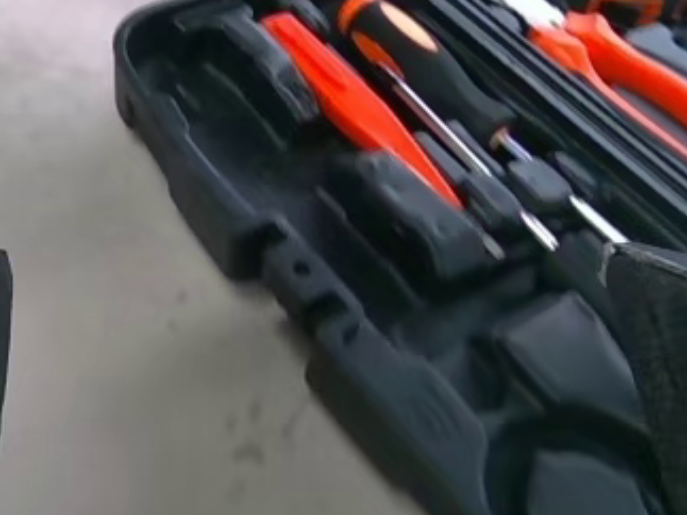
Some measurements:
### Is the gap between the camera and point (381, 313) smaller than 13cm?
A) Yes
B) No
B)

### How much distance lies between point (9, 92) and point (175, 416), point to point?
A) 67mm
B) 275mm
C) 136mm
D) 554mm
C)

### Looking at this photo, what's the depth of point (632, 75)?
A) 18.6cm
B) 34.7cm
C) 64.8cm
B)

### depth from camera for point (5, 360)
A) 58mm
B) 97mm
B)

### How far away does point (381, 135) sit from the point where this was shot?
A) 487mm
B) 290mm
B)

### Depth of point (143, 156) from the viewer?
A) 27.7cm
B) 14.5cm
A)

